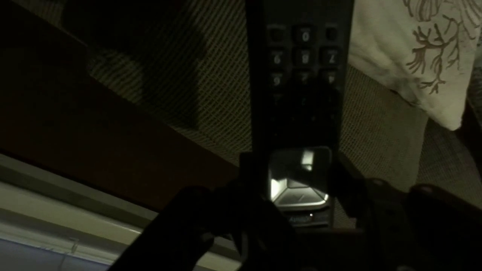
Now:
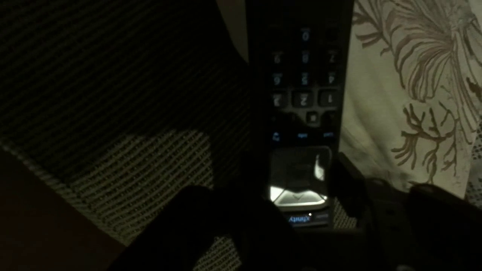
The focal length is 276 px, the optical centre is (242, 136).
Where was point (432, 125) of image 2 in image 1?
[437, 36]
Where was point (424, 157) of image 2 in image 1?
[431, 62]
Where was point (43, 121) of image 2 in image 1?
[186, 100]
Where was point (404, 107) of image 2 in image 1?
[413, 30]
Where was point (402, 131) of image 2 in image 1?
[413, 49]
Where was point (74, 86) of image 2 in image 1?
[199, 75]
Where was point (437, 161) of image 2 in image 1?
[442, 62]
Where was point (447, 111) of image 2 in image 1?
[450, 20]
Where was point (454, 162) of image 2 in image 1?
[457, 58]
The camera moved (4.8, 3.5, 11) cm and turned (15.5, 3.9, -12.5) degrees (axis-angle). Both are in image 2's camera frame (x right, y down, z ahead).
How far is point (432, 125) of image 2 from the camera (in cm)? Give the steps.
In image 1: (437, 36)
Lens distortion: small
With the camera's turn undone = (437, 36) rotated by (-15.5, -3.9, 12.5) degrees = (411, 155)
Parallax in y = 155 - 125 = 30 px
Pixels from centre = 155 - 136 = 19 px
Depth = (focal length * move down - pixels from centre * move ahead) / parallax = (276 * 3.5 - 19 * 11) / 30 = (966 - 209) / 30 = 757 / 30 = 25.2 cm
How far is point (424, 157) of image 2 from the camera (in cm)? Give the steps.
In image 1: (431, 62)
Lens distortion: small
With the camera's turn undone = (431, 62) rotated by (-15.5, -3.9, 12.5) degrees = (405, 177)
Parallax in y = 177 - 157 = 20 px
Pixels from centre = 177 - 136 = 41 px
Depth = (focal length * move down - pixels from centre * move ahead) / parallax = (276 * 3.5 - 41 * 11) / 20 = (966 - 451) / 20 = 515 / 20 = 25.8 cm
